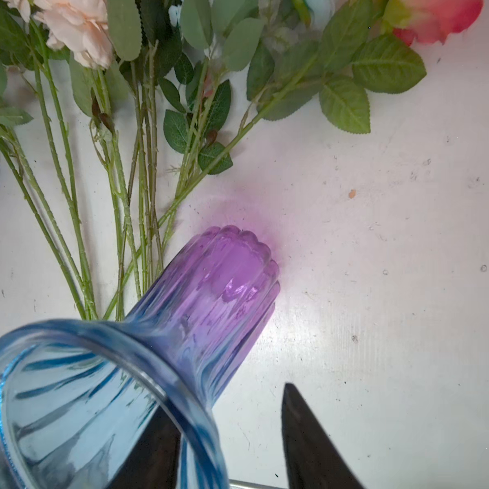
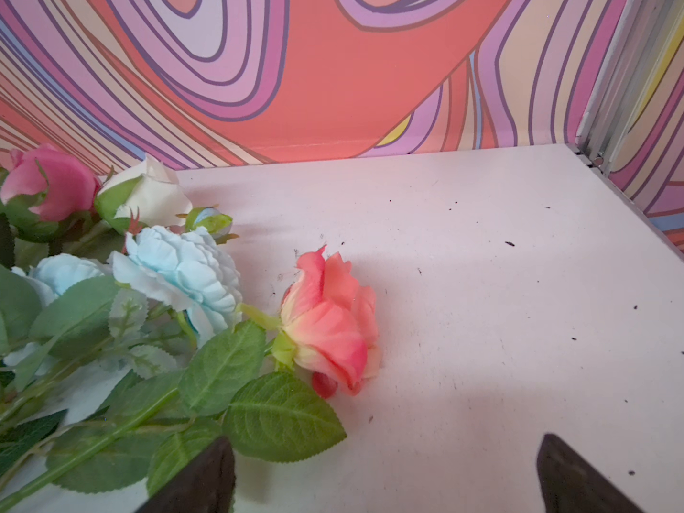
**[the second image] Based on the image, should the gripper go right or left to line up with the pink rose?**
Left

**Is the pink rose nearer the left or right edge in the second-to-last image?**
Right

